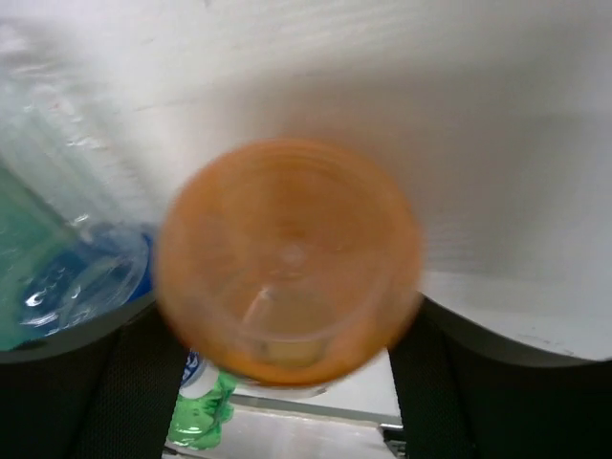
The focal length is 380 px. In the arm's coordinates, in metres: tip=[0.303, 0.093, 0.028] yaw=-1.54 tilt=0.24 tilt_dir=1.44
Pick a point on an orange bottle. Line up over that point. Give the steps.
Orange bottle: pixel (287, 258)
Going straight down, the gripper lands at: (300, 245)
Offset right in the image ≈ 0.002 m
Offset up in the image ≈ 0.022 m (measured in the arm's xy plane; from this camera angle, the point appears below the landing spot)
Image right, in the arm's axes = (cos(yaw), sin(yaw)) = (cos(-1.54), sin(-1.54)) = (0.031, -1.000)
Image up, in the arm's axes = (-sin(yaw), cos(yaw)) = (1.000, 0.031)
Move = offset right * image right + offset up * image up = 0.002 * (0.031, -1.000) + 0.022 * (1.000, 0.031) = (0.022, -0.001) m
Goal = tip + move = (0.303, 0.093) + (0.022, -0.001) = (0.325, 0.092) m
Length of the move = sqrt(0.022^2 + (-0.001)^2) = 0.022 m
Lined up before the move (within 0.02 m)? 0.022 >= 0.02, so no
